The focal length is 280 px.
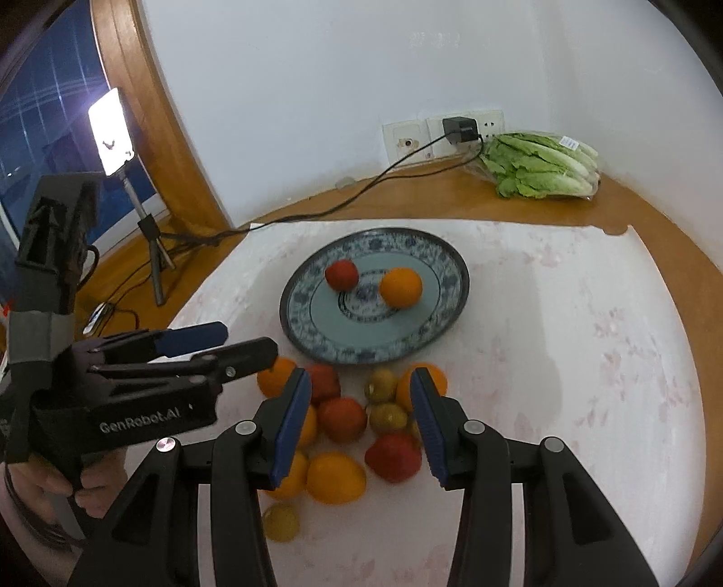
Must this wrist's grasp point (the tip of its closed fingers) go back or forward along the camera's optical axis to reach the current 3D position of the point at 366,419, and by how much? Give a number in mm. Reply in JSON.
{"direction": "forward", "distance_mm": 40}

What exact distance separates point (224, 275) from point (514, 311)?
0.363 meters

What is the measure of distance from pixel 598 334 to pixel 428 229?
23.0cm

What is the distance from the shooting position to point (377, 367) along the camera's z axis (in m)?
0.204

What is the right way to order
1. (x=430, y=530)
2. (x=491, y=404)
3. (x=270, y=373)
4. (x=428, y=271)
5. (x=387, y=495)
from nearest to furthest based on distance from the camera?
1. (x=430, y=530)
2. (x=387, y=495)
3. (x=491, y=404)
4. (x=270, y=373)
5. (x=428, y=271)

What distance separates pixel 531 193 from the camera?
1.068 feet

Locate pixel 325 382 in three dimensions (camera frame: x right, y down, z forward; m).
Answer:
(-0.024, 0.054, 0.186)

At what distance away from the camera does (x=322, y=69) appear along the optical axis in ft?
1.111

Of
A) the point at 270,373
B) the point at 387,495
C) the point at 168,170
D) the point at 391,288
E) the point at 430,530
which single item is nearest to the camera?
the point at 430,530

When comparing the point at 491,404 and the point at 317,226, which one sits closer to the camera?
the point at 491,404

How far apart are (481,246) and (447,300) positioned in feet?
0.315

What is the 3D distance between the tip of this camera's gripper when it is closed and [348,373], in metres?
0.081

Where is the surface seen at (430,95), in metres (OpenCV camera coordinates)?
(0.128, -0.384, 0.398)

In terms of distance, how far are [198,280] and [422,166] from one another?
1.469ft

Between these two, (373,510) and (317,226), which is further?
(317,226)

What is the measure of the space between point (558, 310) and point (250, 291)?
0.330 meters

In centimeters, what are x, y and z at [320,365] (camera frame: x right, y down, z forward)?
(-2.9, 4.4, 19.5)

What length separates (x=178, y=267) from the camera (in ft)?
1.515

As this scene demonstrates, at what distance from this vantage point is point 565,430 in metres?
0.135

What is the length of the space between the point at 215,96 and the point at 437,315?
0.482 metres

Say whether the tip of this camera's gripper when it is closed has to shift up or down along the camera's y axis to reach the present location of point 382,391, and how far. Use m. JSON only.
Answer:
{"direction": "down", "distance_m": 0.021}

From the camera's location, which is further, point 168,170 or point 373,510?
point 168,170

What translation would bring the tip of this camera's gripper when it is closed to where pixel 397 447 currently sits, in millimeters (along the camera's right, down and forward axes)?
(19, 44, 12)

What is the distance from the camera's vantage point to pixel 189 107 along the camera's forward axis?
1.045 ft

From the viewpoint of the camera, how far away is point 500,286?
0.769 ft

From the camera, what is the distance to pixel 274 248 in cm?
38.2

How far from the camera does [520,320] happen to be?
0.673 ft
